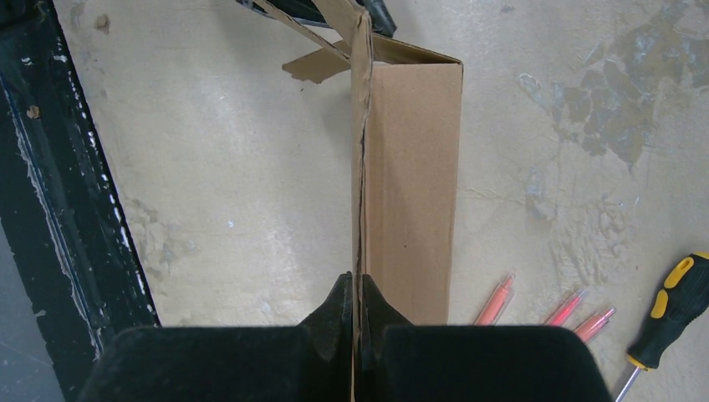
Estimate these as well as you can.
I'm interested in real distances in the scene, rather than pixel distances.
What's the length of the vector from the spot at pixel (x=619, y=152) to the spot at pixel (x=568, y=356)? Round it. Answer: ~32 centimeters
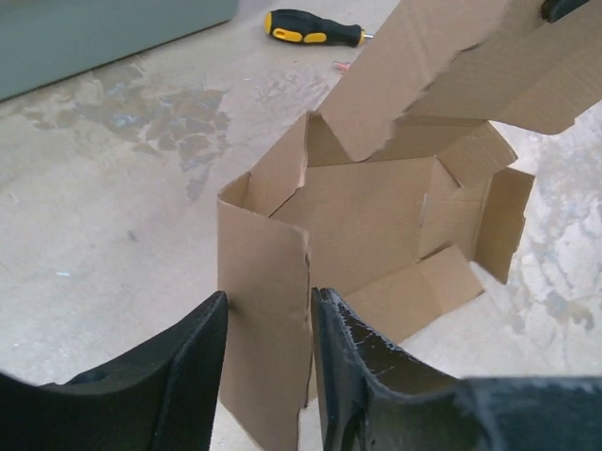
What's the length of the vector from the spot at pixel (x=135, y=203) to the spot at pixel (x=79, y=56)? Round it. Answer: ~13 centimeters
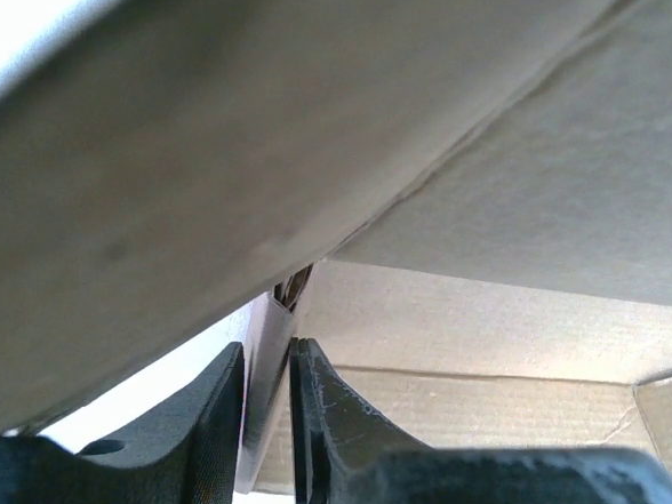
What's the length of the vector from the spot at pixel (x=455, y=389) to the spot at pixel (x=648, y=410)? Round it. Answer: ~11 centimeters
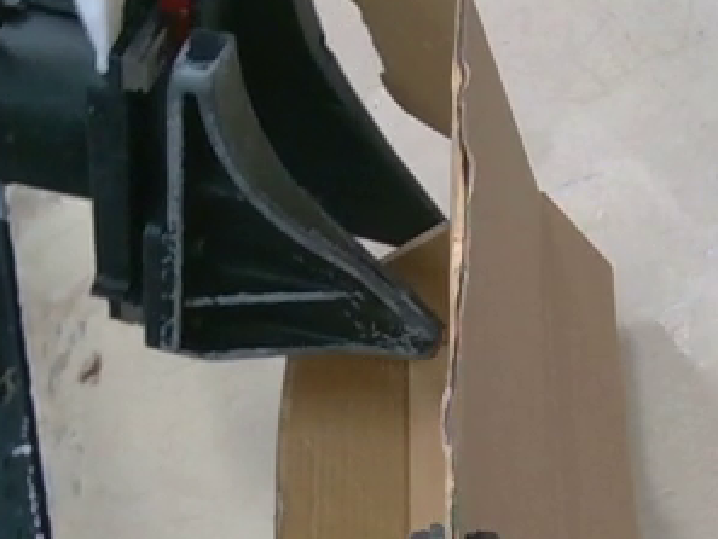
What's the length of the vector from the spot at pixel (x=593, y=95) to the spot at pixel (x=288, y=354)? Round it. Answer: ~17 centimeters
